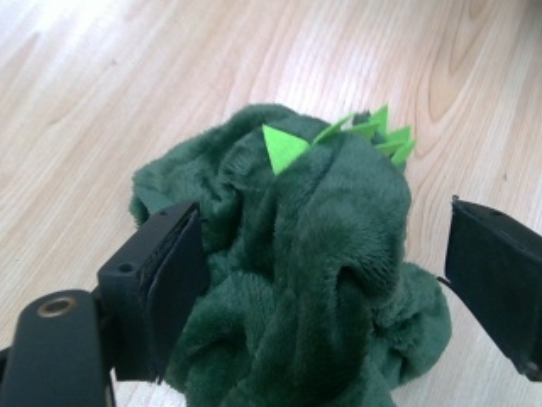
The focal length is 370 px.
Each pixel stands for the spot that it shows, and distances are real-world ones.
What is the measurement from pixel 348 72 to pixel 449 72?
6.7 cm

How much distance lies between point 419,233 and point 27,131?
0.830ft

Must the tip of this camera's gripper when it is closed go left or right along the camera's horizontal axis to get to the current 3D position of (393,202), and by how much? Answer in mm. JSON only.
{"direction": "right", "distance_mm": 18}

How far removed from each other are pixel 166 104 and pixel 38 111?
0.09m

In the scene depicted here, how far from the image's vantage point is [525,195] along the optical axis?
21.1cm

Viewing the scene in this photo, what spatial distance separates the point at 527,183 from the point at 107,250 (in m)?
0.25

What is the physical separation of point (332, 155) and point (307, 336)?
63 mm

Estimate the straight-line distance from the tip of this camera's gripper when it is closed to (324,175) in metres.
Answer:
0.02

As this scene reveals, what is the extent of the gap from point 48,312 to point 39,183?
0.20 m

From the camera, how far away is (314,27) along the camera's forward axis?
0.833 feet

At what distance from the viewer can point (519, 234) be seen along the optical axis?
76mm

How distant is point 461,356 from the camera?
190 mm

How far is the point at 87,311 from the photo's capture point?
63 mm

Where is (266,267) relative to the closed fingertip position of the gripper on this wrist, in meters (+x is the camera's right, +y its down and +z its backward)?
(-0.016, 0.019, -0.038)

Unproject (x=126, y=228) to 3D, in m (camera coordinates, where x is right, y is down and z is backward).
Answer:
(-0.086, 0.015, -0.221)

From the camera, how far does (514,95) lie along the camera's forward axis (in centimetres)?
22.9

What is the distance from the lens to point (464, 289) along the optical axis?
0.297 feet

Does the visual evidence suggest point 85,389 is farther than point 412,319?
No

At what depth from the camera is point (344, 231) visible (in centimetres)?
9.0

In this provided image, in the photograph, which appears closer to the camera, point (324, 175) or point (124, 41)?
point (324, 175)

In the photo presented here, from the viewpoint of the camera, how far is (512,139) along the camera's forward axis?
221 mm

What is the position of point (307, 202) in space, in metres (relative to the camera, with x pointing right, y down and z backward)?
(0.011, 0.000, -0.111)

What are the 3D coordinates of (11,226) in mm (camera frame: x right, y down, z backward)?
(-155, 14, -225)

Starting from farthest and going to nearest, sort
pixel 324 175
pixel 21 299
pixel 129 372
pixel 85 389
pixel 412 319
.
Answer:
1. pixel 21 299
2. pixel 412 319
3. pixel 324 175
4. pixel 129 372
5. pixel 85 389

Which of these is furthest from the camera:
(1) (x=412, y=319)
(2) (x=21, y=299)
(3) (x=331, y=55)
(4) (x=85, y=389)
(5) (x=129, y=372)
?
(3) (x=331, y=55)

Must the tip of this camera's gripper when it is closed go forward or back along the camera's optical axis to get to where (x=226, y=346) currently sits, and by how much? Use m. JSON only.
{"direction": "forward", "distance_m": 0.048}

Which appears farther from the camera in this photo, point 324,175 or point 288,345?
point 324,175
